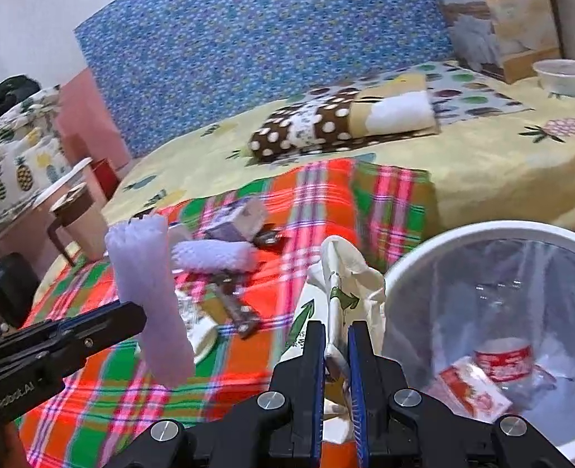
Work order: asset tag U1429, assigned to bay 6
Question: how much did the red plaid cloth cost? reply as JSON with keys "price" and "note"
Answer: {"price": null, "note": "can't tell the price from a photo"}

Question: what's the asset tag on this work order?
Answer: asset tag U1429

Question: how far away is the crumpled white paper bag located at (344, 279) from the camera in this shot
(Unit: inches) Answer in JSON.
Answer: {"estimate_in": 5.6}

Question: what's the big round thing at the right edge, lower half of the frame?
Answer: It's a large pale basin or bowl with a few items inside.

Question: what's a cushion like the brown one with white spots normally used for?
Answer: leaning or resting on

Question: Find the distance between the crumpled white paper bag located at (344, 279) and pixel (493, 216). (Unit: inches) Answer in JSON.
Answer: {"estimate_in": 21.2}

